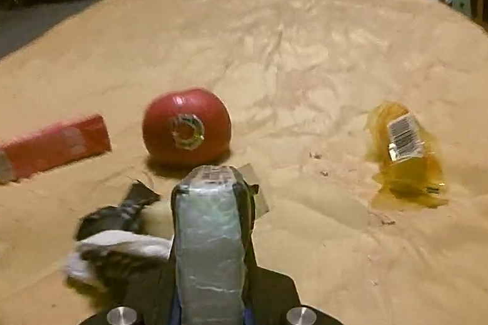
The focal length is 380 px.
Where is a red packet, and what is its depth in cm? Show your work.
Pixel: (64, 143)
Edge pixels: (43, 128), (55, 167)
Size in pixels = √((55 - 43)² + (167 - 128)²) = 41 px
Actual size ≈ 3.8 cm
Depth = focal length × actual size / size in pixels = 380 × 3.8 / 41 = 35.2 cm
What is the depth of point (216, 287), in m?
0.08
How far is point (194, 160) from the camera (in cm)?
30.6
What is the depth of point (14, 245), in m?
0.27
